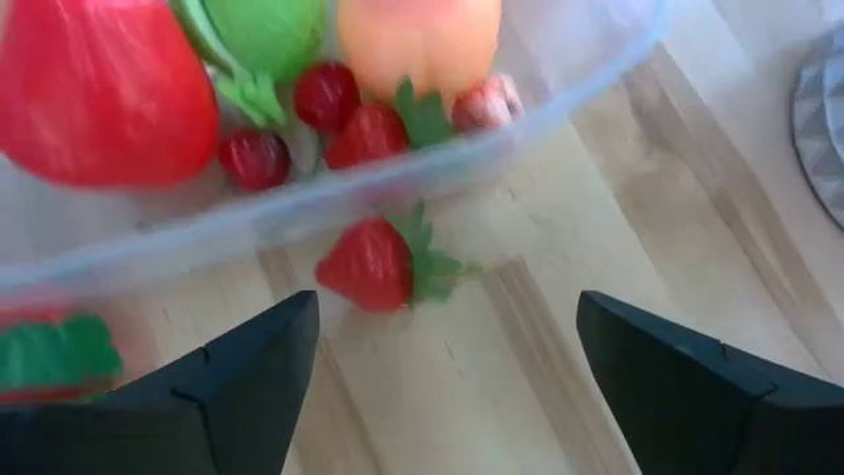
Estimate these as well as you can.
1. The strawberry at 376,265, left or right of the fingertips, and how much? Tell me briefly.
Something like 2.4 cm to the left.
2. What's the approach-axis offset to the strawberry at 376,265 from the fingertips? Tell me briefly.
Estimated 2.5 cm.
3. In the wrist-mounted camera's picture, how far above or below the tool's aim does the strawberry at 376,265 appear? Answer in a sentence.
Offset is 0.1 cm up.
